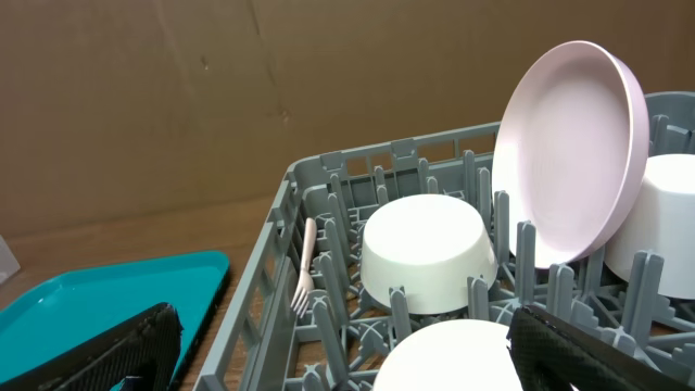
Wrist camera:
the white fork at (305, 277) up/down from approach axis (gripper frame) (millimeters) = down by 155
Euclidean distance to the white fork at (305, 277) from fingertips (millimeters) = 271
